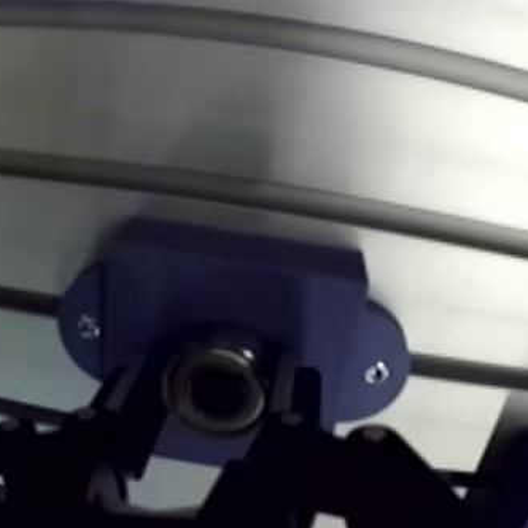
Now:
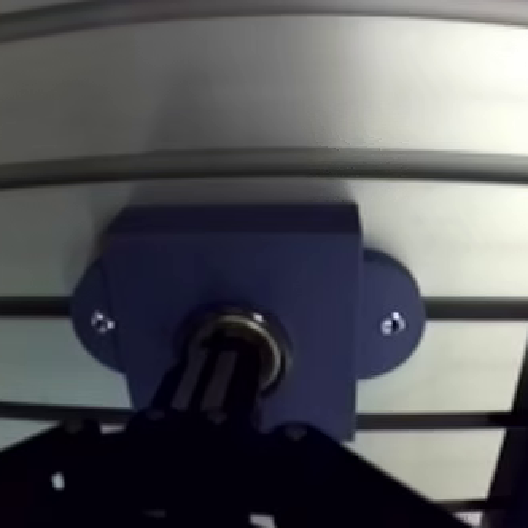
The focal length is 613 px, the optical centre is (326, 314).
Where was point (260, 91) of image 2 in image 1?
[292, 127]
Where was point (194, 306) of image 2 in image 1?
[193, 328]
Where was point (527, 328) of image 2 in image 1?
[504, 395]
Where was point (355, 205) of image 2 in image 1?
[361, 254]
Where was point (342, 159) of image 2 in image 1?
[355, 207]
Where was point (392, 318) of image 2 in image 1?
[376, 368]
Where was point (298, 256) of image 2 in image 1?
[305, 297]
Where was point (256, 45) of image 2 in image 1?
[298, 81]
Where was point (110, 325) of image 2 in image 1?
[96, 331]
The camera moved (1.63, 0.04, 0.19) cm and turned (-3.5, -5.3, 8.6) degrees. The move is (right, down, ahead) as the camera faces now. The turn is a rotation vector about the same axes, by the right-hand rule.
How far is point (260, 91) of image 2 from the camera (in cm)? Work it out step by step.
Match in image 1: (292, 127)
Lens distortion: too large to triangulate
Estimated depth ≈ 16.9 cm
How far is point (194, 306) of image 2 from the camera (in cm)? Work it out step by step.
Match in image 1: (193, 328)
Lens distortion: small
With the camera's turn undone = (193, 328) rotated by (3.5, 5.3, -8.6) degrees = (252, 306)
Shift in x = 252 − 194 = 58 px
Pixels from centre = 252 − 326 = -74 px
Depth = (focal length × move right − pixels from centre × move ahead) ÷ shift = (613 × 1.63 − (-74) × 0.19) ÷ 58 = (999.19 − (-14.06)) ÷ 58 = 1013.25 ÷ 58 = 17.5 cm
